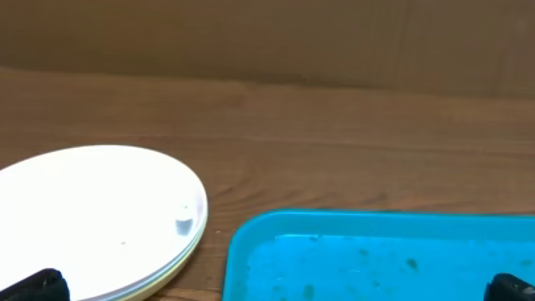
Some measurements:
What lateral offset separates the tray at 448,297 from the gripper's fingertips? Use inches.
4.7 to the right
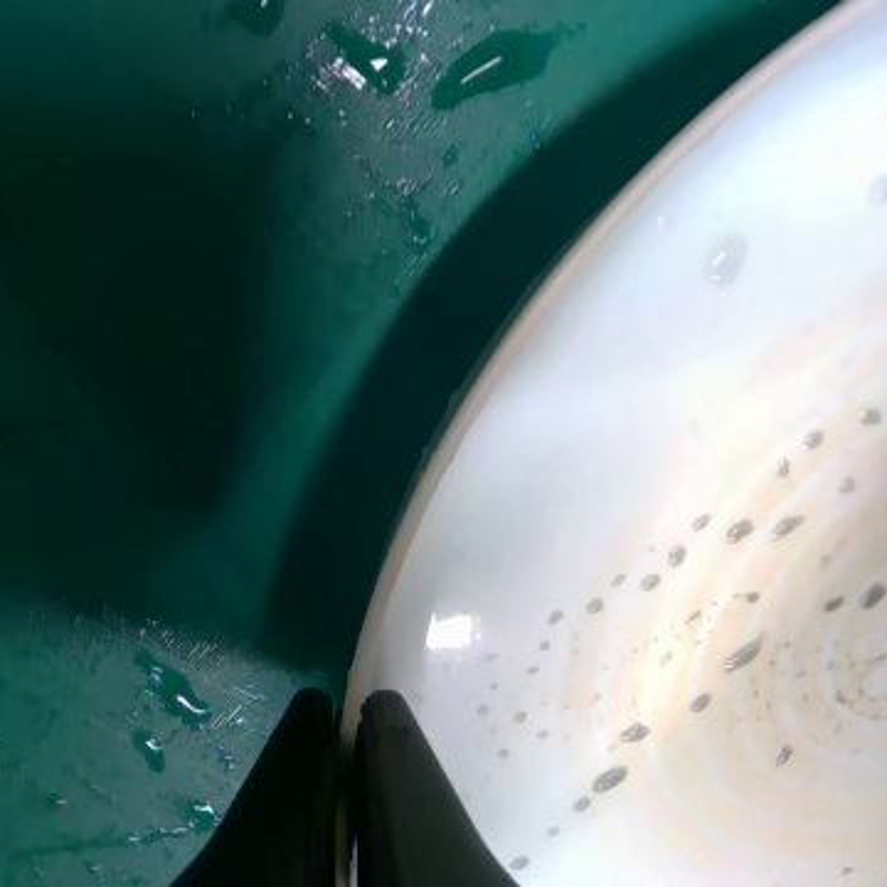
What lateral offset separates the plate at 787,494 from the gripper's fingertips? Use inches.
2.4 to the right
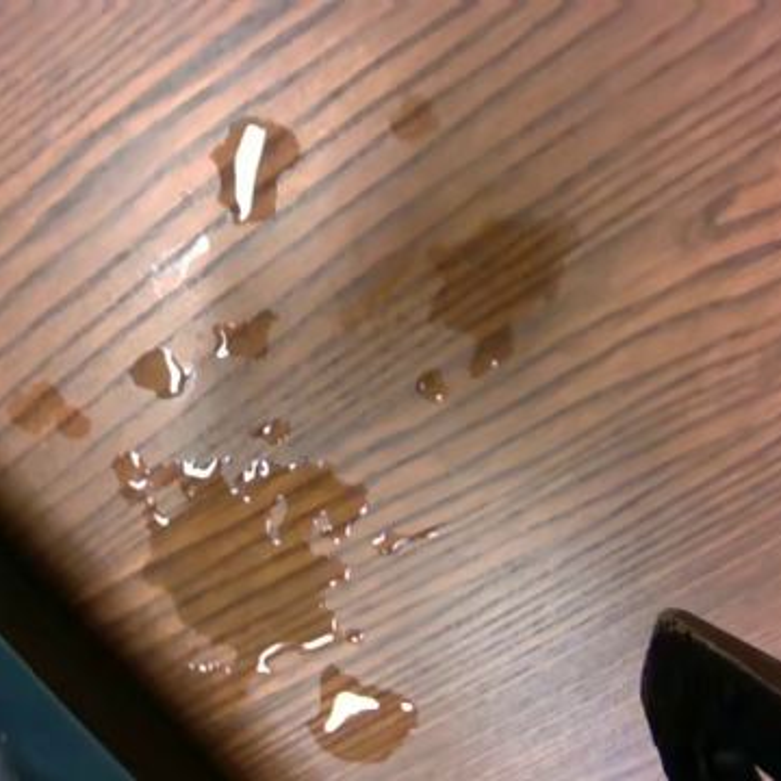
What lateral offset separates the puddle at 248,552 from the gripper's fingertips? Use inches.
0.8 to the left
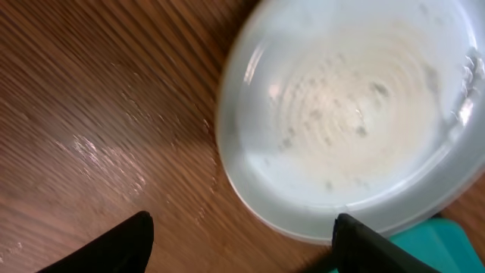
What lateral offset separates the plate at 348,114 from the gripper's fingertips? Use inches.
2.8 to the right
